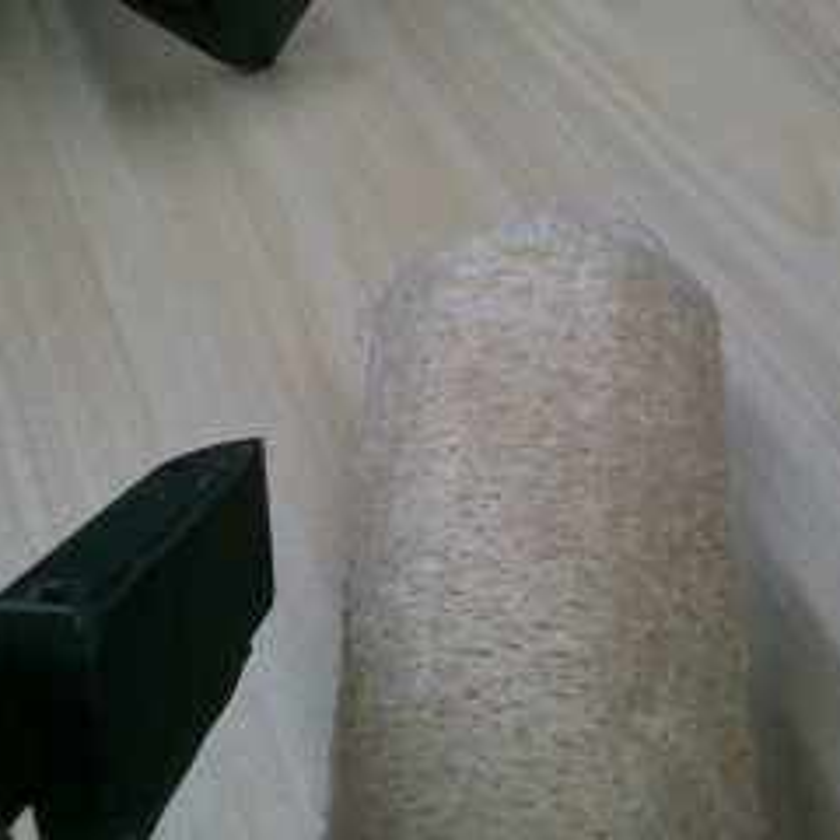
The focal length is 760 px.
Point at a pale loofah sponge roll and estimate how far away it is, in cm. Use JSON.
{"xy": [544, 691], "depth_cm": 7.0}
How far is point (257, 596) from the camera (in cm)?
8.4
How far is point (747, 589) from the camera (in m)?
0.121
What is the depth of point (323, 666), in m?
0.118
